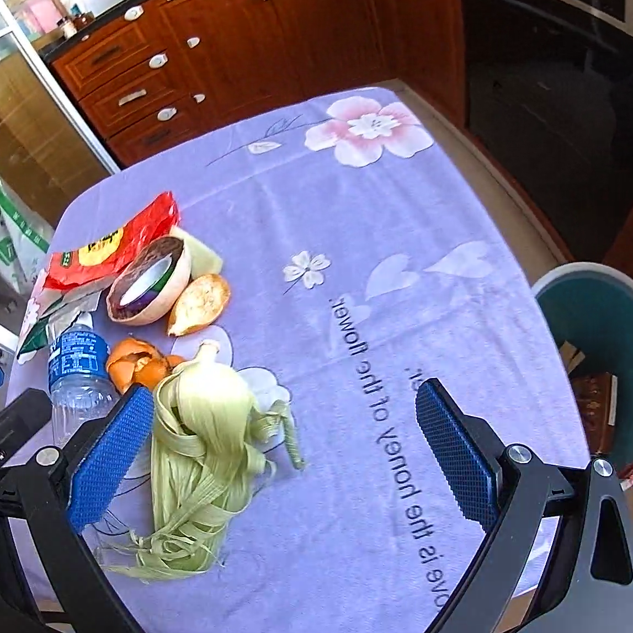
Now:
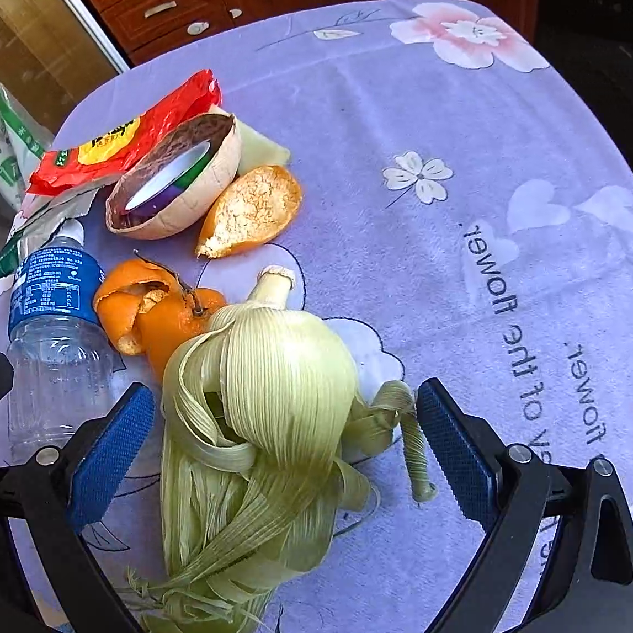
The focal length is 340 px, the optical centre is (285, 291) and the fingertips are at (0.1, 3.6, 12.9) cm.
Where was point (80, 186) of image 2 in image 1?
[85, 286]
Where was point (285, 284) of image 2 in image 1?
[213, 349]
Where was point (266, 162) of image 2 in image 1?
[207, 270]
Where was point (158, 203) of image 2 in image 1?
[142, 301]
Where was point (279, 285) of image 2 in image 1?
[209, 350]
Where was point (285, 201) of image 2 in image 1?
[220, 296]
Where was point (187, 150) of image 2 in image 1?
[158, 261]
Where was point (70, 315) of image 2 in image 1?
[92, 374]
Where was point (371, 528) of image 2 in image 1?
[278, 493]
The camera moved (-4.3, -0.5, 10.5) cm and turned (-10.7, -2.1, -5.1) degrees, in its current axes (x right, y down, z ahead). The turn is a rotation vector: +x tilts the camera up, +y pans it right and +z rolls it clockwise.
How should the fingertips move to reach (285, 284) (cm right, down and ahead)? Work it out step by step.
In image 1: (213, 349)
Lens distortion: small
Without the rotation = (213, 349) rotated by (10.7, 2.1, 5.1) degrees = (225, 279)
Shift in x = 225 - 285 = -60 px
Pixels from centre = 225 - 285 = -60 px
Depth = (focal length * move right - pixels from centre * move ahead) / shift = (340 * (-4.3) - (-60) * 10.5) / (-60) = (-1462 - (-630)) / (-60) = -832 / (-60) = 13.9 cm
Right of the camera = (x - centre x) * depth / focal length = (285 - 285) * 13.9 / 340 = 0.0 cm
Down from the camera = (y - centre y) * depth / focal length = (284 - 291) * 13.9 / 340 = -0.3 cm
Offset = (right, down, depth) - fingertips = (0.0, -0.3, 13.9) - (0.1, 3.6, 12.9) = (-0.1, -3.9, 1.0) cm
Between the fingers? no
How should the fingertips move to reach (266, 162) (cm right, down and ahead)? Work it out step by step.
In image 1: (207, 270)
Lens distortion: small
Without the rotation = (207, 270) rotated by (10.7, 2.1, 5.1) degrees = (223, 199)
Shift in x = 223 - 266 = -43 px
Pixels from centre = 223 - 285 = -62 px
Depth = (focal length * move right - pixels from centre * move ahead) / shift = (340 * (-4.3) - (-62) * 10.5) / (-43) = (-1462 - (-651)) / (-43) = -811 / (-43) = 18.9 cm
Right of the camera ≈ -1.1 cm
Down from the camera ≈ -7.5 cm
Offset = (right, down, depth) - fingertips = (-1.1, -7.5, 18.9) - (0.1, 3.6, 12.9) = (-1.2, -11.1, 6.0) cm
Between the fingers? no
